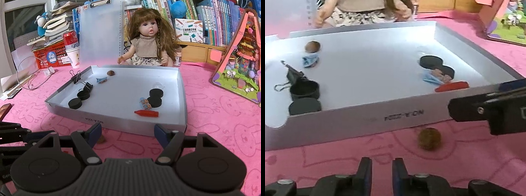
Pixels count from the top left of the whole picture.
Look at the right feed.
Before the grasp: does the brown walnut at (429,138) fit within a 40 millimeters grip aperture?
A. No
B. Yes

B

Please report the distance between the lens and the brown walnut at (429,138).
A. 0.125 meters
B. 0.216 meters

B

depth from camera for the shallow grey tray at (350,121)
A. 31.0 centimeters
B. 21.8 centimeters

B

